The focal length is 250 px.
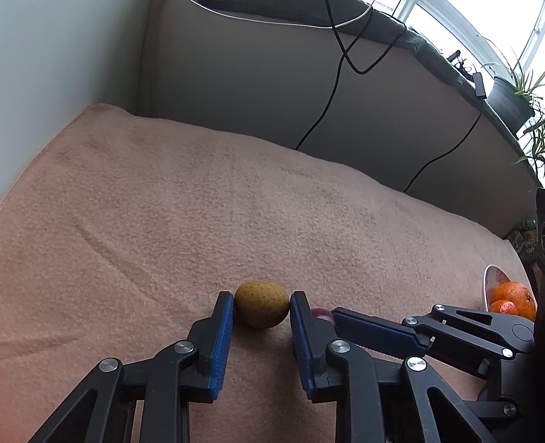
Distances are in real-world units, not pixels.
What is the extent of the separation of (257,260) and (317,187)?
0.323 feet

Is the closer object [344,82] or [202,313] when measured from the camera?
[202,313]

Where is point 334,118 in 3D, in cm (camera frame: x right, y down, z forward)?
(9.2, -15.3, 34.9)

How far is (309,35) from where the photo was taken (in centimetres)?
26.0

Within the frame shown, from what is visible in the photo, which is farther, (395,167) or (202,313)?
(395,167)

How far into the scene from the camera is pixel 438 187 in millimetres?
452

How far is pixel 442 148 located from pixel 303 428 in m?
0.48

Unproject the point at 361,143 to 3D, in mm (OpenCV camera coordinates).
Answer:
(145, -126, 380)

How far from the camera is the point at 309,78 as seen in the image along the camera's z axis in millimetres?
306

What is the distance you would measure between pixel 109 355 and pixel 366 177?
0.28 meters

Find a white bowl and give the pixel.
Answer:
[488, 286]

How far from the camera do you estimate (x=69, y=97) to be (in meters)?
0.15

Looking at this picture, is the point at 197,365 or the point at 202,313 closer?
the point at 197,365

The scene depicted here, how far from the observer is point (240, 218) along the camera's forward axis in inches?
6.47

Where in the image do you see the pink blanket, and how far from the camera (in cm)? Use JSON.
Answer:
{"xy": [185, 215], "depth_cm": 15.1}

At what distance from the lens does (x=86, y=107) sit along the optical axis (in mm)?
180

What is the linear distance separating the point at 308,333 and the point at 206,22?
0.35m

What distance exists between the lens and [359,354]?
72 mm

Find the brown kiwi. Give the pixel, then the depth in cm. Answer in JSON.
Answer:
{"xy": [262, 304], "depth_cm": 11.4}

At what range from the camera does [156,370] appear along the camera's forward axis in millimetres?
61
